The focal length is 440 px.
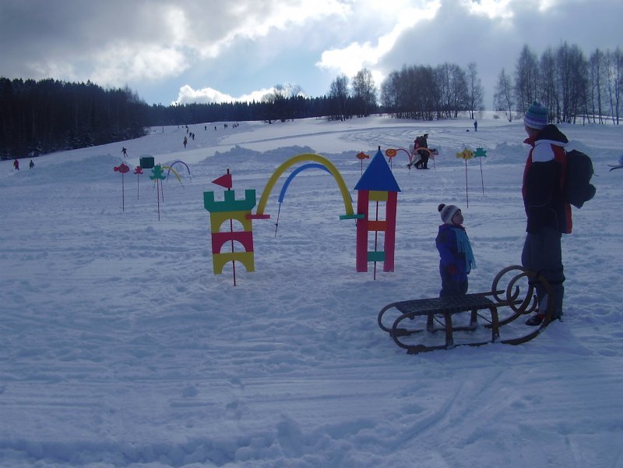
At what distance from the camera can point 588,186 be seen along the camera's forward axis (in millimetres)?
4316

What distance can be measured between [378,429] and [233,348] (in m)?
1.80

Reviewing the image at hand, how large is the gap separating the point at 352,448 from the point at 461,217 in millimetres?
3000

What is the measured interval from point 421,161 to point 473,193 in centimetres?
788

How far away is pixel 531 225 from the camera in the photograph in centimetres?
451

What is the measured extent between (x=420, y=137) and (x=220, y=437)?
23.1 meters

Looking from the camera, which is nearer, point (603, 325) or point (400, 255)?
point (603, 325)

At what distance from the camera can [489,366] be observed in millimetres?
3811

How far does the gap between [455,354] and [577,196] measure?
197 cm

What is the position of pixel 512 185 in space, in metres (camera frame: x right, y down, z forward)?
(7.27, -1.76, 15.90)

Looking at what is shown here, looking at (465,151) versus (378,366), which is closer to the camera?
(378,366)

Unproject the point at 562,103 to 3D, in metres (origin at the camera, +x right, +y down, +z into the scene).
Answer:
(29.78, -15.47, 52.19)

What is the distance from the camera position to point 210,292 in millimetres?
5855

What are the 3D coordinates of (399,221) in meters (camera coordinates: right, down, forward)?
(2.16, -0.31, 10.73)

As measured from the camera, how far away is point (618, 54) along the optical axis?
4841cm

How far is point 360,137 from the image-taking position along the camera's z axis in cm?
3959

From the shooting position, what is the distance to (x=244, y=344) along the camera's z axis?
4.39 metres

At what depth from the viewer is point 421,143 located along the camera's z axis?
2366cm

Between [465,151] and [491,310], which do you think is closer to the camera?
[491,310]

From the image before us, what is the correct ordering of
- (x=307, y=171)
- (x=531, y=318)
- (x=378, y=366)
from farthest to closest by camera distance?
(x=307, y=171) → (x=531, y=318) → (x=378, y=366)

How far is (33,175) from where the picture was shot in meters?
25.7

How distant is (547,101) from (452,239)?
5571 cm

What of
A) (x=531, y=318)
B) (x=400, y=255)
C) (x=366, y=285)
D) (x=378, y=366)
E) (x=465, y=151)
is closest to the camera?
(x=378, y=366)
